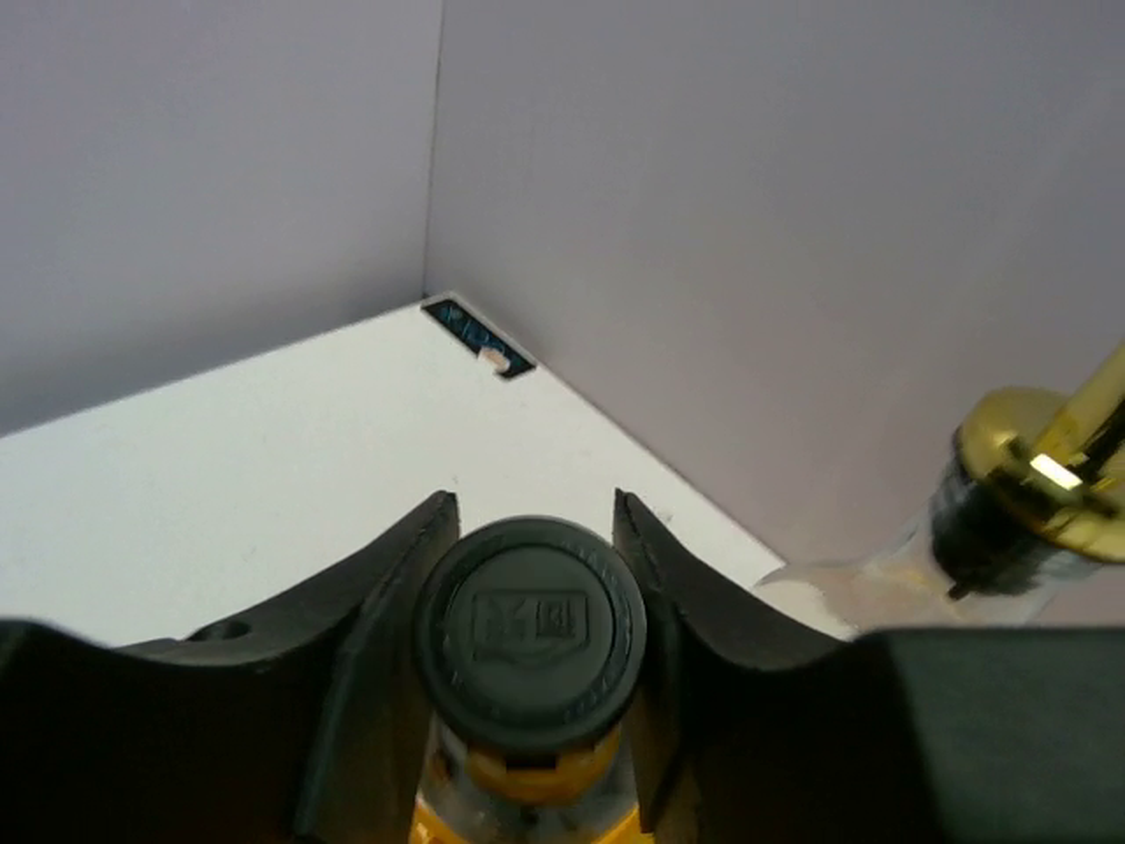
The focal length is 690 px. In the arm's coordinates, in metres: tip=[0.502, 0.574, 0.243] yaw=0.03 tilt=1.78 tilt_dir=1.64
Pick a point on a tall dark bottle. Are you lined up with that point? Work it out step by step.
Tall dark bottle: pixel (529, 630)
Spot straight below the gripper: below the image
Offset right in the image ~ -0.003 m
Offset up in the image ~ -0.050 m, after correcting for the viewing angle (in raw pixels, the point is above the landing spot)
Image right, in the arm's axes = (cos(yaw), sin(yaw)) = (cos(0.03), sin(0.03)) = (1.000, 0.030)
Image up, in the arm's axes = (-sin(yaw), cos(yaw)) = (-0.030, 1.000)
Move = offset right * image right + offset up * image up = -0.003 * (1.000, 0.030) + (-0.050) * (-0.030, 1.000) = (-0.002, -0.050) m
Target = tip + move = (0.502, 0.574) + (-0.002, -0.050) = (0.500, 0.524) m
Distance to move = sqrt((-0.002)**2 + (-0.050)**2) = 0.050 m
Lined up (within 0.02 m)? 0.050 >= 0.02, so no
